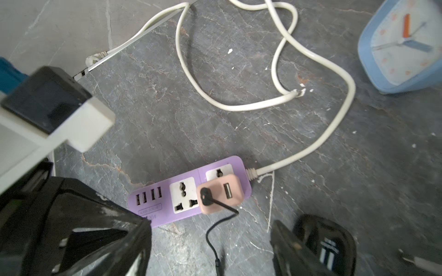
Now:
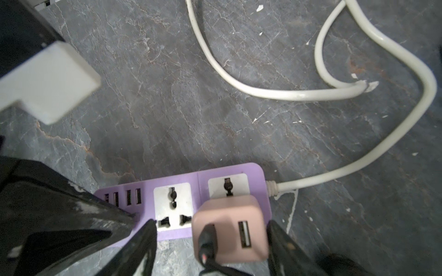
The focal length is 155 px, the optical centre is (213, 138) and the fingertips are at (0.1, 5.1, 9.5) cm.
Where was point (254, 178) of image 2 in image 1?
[236, 165]
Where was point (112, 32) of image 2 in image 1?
[130, 84]
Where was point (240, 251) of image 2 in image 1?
[226, 200]
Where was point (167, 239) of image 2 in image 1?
[183, 218]
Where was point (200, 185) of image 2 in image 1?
[201, 176]
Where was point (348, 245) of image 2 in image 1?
[317, 207]
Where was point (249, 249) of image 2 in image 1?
[231, 198]
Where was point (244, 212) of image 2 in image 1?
[226, 178]
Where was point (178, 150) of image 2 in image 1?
[184, 158]
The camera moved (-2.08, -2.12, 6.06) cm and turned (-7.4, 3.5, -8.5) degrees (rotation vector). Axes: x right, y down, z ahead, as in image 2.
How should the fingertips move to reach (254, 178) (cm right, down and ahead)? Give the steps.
Match in image 1: (236, 165)
Lens distortion: small
Corrected for the turn = (236, 165) rotated by (7.4, -3.5, 8.5) degrees = (223, 147)
Disparity in x = 223 - 254 = -31 px
Pixels from centre = 223 - 213 = 10 px
Depth = (focal length * move right - pixels from centre * move ahead) / disparity = (155 * (-2.08) - 10 * 6.06) / (-31) = (-322.4 - 60.6) / (-31) = -383 / (-31) = 12.4 cm
Right of the camera: about 3.3 cm
Down from the camera: about 3.0 cm
Offset = (right, down, depth) - fingertips = (3.3, 3.0, 12.4) - (0.1, 5.1, 9.5) = (3.2, -2.1, 2.9) cm
If I closed now, would that point be between the fingertips? no
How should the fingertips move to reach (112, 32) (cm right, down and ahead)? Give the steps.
Match in image 1: (130, 84)
Lens distortion: small
Corrected for the turn = (130, 84) rotated by (7.4, -3.5, 8.5) degrees = (123, 44)
Disparity in y = 44 - 32 = 12 px
Pixels from centre = 44 - 138 = -94 px
Depth = (focal length * move down - pixels from centre * move ahead) / disparity = (155 * (-2.12) - (-94) * 6.06) / 12 = (-328.6 - (-569.64)) / 12 = 241.04 / 12 = 20.1 cm
Right of the camera: about -13.1 cm
Down from the camera: about -12.8 cm
Offset = (right, down, depth) - fingertips = (-13.1, -12.8, 20.1) - (0.1, 5.1, 9.5) = (-13.2, -17.9, 10.6) cm
If I closed now, would that point be between the fingertips? no
